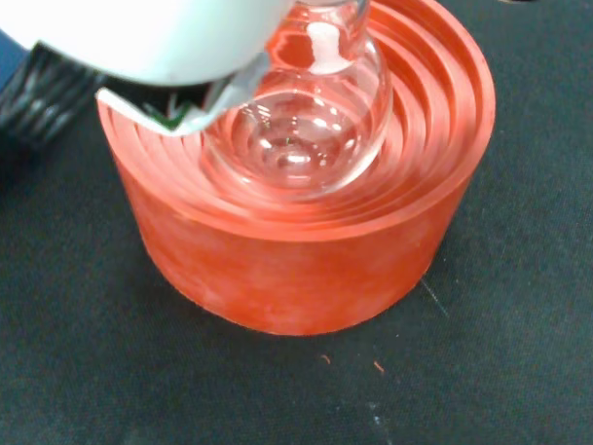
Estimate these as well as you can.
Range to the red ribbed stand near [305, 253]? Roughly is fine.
~0.12 m
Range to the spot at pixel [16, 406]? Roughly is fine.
~0.15 m
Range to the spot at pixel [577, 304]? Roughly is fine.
~0.17 m
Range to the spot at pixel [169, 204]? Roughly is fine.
~0.12 m
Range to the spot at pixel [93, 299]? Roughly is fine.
~0.16 m
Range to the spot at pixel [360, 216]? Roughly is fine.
~0.13 m
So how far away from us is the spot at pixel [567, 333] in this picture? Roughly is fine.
~0.16 m
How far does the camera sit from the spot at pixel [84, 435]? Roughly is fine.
~0.14 m
